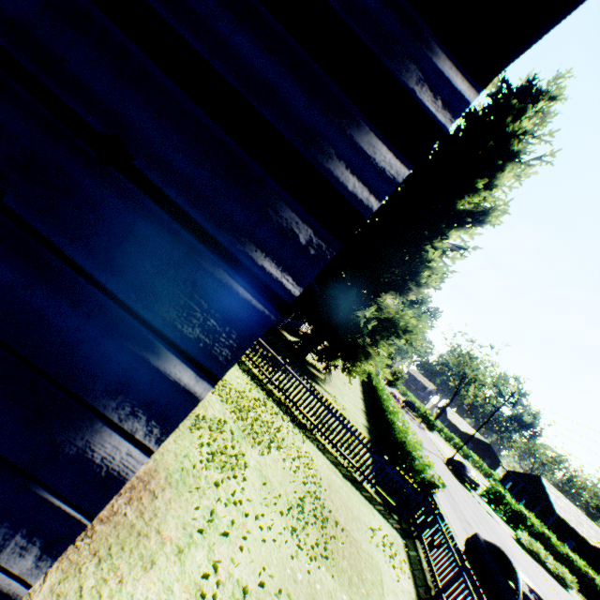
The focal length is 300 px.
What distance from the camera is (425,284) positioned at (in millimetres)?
19000

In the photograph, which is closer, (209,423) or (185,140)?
(185,140)

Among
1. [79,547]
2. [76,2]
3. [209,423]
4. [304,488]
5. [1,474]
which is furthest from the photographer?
[304,488]

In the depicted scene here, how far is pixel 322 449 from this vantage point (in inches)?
426

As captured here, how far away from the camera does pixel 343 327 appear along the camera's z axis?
18.5m

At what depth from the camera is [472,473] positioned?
103 ft

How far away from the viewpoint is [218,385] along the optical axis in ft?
28.9

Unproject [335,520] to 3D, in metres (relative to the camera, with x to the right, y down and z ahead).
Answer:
(0.89, 5.57, 7.57)

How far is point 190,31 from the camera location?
614mm

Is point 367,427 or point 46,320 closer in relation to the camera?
point 46,320

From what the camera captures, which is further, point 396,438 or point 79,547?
point 396,438

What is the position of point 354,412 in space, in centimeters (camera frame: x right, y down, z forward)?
(372, 761, 2038)

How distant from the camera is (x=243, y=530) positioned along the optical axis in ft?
17.1

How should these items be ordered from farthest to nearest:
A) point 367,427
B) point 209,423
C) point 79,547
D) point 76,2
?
point 367,427 → point 209,423 → point 79,547 → point 76,2

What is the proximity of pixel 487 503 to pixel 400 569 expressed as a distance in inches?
1367

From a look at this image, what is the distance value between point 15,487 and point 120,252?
0.61 metres

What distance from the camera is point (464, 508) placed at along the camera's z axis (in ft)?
69.7

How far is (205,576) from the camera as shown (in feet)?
13.3

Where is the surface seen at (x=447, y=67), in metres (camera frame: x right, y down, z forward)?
(0.33, -0.52, 0.67)

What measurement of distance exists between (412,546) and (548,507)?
4993 centimetres

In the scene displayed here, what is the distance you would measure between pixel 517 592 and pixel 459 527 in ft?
23.6

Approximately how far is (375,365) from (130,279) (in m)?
21.7

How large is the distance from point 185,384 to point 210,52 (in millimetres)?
722
